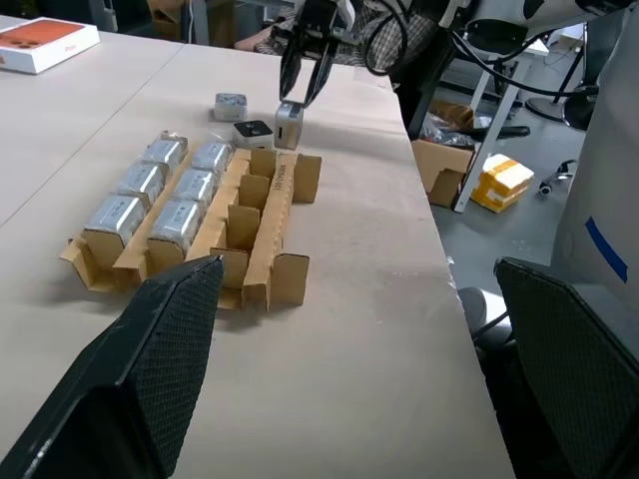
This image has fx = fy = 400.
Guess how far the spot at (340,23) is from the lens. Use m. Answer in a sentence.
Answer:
In camera coordinates, the spot at (340,23) has a depth of 0.400 m.
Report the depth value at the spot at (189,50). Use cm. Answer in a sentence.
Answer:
The spot at (189,50) is at a depth of 70.1 cm.
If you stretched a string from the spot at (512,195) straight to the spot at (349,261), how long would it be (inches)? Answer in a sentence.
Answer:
Measured point to point, the spot at (512,195) and the spot at (349,261) are 65.4 in apart.
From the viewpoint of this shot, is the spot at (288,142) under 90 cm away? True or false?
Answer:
true
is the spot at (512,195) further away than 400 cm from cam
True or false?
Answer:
false
